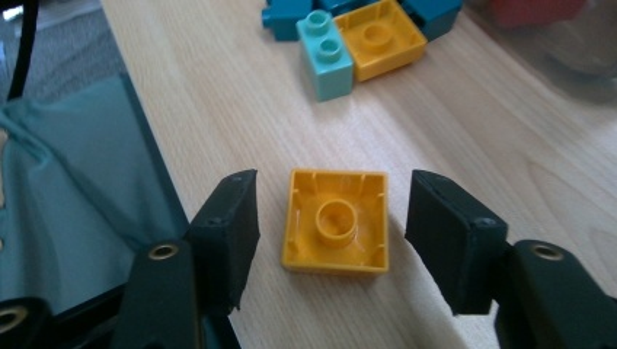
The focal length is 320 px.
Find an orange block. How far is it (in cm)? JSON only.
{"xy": [335, 243], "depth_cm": 10.6}
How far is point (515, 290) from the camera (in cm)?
6.2
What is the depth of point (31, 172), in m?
0.221
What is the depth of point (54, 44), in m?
1.057
